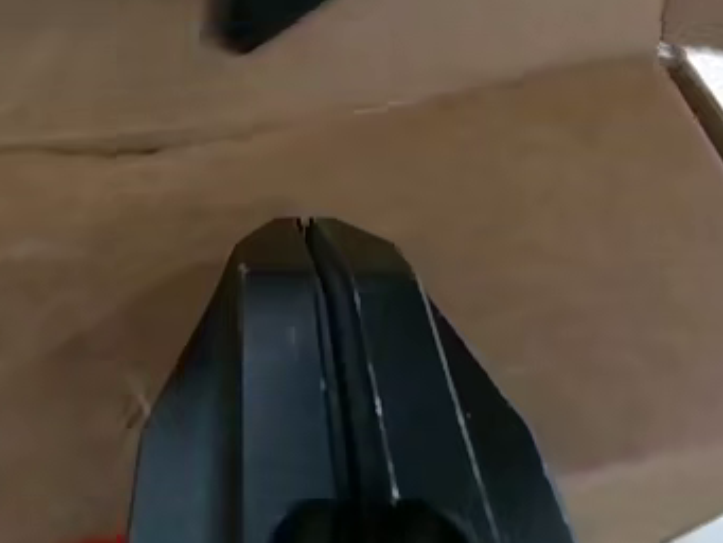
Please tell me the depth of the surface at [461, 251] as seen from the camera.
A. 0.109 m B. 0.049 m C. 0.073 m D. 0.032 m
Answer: A. 0.109 m
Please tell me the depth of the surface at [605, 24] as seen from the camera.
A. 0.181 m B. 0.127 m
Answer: B. 0.127 m
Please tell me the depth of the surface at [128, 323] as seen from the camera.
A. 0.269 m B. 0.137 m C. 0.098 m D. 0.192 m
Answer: C. 0.098 m
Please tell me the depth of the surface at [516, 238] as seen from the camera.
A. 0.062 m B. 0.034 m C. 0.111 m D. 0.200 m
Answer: C. 0.111 m
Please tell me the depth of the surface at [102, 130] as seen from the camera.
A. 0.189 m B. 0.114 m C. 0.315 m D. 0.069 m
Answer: B. 0.114 m
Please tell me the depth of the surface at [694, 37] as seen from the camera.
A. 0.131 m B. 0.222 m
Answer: A. 0.131 m
